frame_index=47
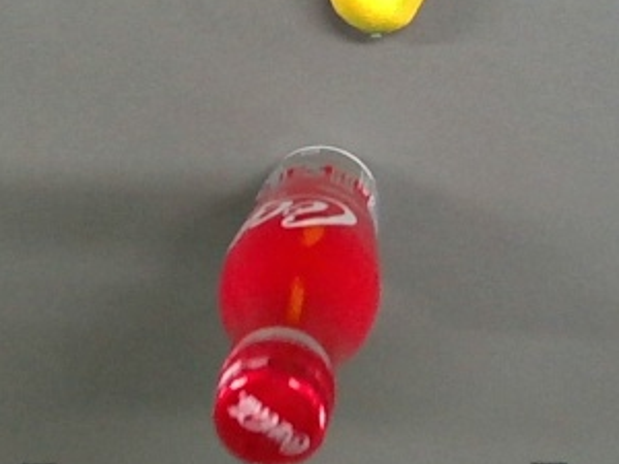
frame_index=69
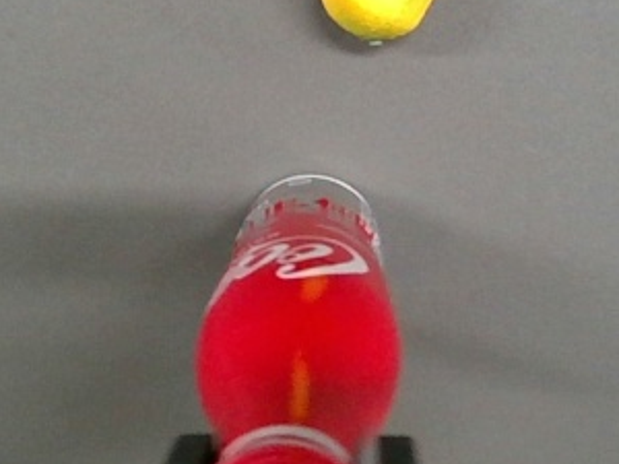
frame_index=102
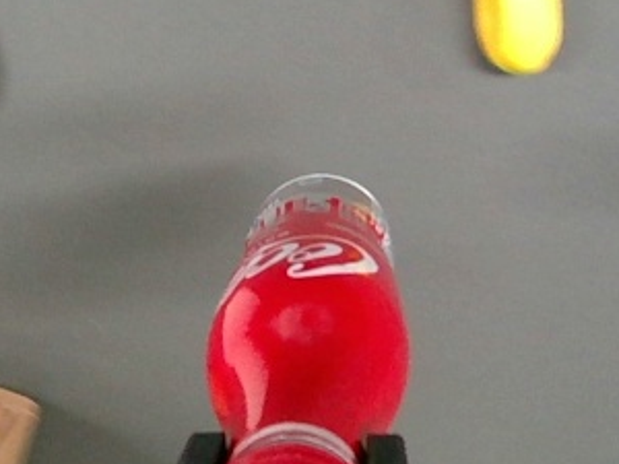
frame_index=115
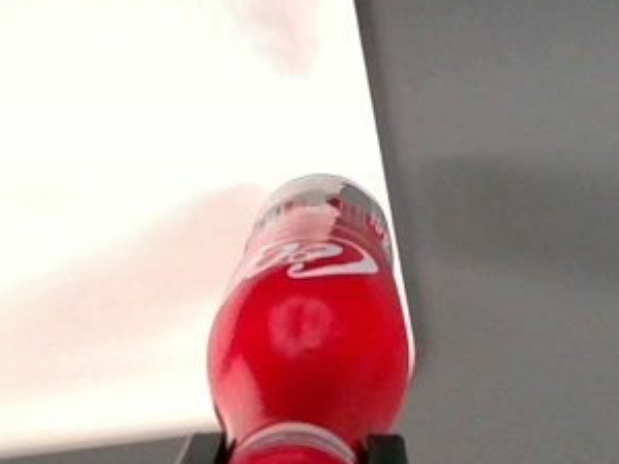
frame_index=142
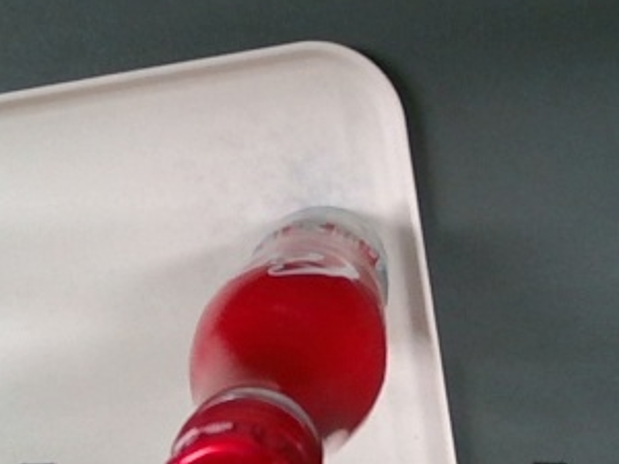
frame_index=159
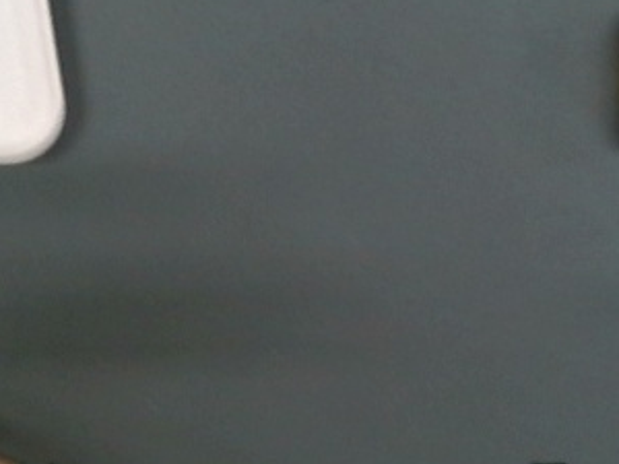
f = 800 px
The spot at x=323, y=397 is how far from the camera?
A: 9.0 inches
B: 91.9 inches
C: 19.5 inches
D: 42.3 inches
C
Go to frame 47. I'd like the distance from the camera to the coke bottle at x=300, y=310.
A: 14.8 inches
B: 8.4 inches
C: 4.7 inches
B
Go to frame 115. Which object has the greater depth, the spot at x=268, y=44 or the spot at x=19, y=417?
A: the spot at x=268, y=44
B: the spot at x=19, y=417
B
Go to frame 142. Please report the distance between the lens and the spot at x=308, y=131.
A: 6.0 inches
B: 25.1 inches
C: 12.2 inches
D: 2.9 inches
C
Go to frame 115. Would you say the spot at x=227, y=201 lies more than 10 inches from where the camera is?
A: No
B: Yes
B
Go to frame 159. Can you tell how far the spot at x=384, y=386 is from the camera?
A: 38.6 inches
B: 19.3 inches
B
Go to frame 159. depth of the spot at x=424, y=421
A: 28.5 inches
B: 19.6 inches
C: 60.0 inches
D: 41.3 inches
B
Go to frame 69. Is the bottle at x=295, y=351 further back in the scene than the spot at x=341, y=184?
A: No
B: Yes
A
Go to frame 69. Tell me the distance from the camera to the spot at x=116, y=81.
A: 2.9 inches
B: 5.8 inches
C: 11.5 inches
C
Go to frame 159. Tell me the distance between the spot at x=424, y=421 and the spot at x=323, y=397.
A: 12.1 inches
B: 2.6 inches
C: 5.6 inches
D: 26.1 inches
B
